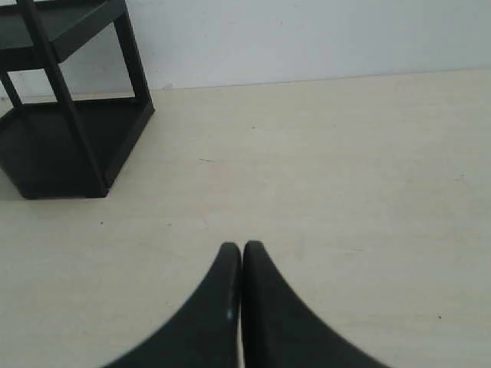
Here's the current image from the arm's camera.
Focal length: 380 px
fingertip approach offset of the rack at <69, 114>: 29.1 cm
the rack at <69, 114> L/R of the gripper: left
